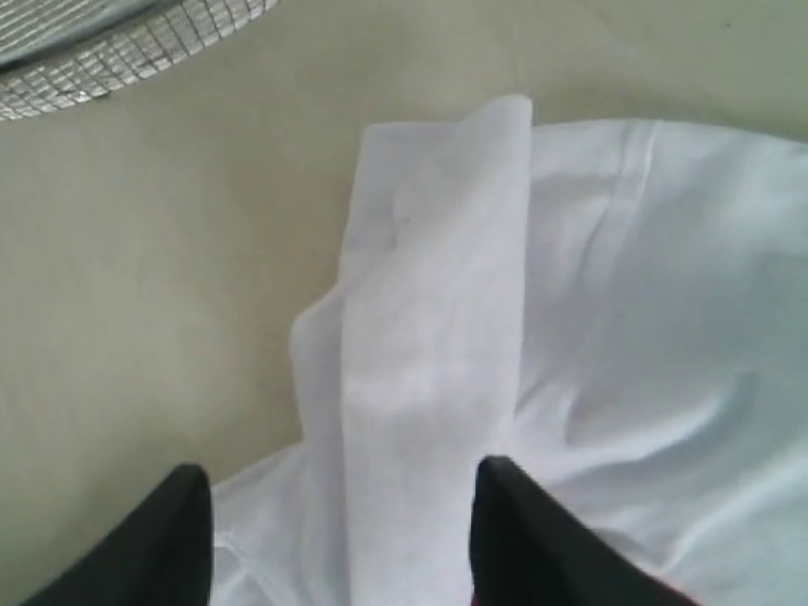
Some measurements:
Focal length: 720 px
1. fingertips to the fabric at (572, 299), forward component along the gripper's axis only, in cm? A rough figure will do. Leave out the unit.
8
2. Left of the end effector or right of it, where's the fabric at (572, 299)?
right
